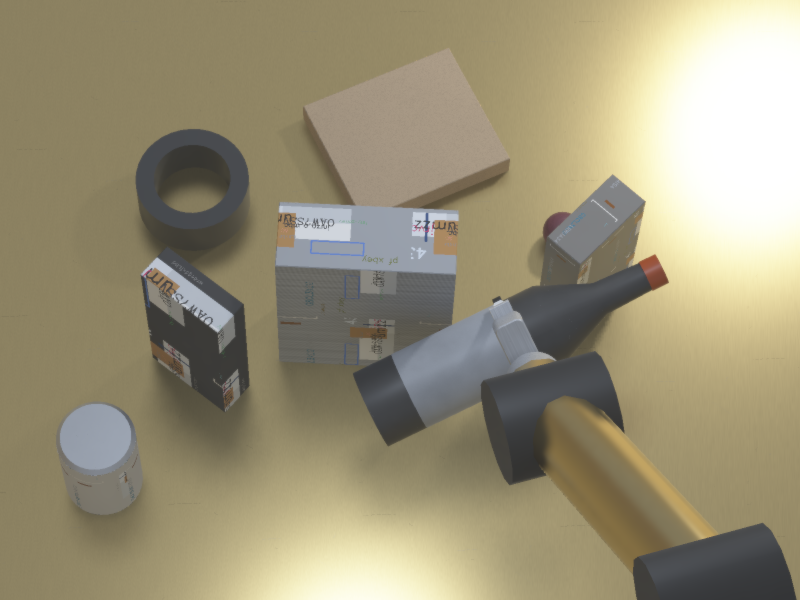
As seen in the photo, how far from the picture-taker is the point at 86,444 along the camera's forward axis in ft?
8.556

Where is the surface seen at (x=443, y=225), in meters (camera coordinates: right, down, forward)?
(0.040, -0.068, 2.594)

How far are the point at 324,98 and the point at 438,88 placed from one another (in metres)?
0.116

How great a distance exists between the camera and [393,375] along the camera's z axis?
102.39 inches

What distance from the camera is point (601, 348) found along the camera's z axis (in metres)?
2.781

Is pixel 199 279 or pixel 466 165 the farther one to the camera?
pixel 466 165

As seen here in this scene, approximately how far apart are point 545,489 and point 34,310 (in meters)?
0.534

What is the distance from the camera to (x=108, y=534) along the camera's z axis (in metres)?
2.688

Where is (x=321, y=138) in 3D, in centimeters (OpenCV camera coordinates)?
(-7.9, -16.3, 284.4)

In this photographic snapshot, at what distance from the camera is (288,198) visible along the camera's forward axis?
2.845m

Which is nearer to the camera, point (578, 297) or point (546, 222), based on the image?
point (578, 297)

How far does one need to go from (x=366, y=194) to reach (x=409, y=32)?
8.26 inches

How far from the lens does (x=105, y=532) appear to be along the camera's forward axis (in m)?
2.688

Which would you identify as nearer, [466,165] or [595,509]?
[595,509]

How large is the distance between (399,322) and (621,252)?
0.227 m

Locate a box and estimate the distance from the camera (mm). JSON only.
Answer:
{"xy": [407, 135], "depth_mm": 2848}

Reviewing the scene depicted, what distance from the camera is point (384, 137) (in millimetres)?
2846

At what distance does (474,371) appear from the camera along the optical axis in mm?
2593
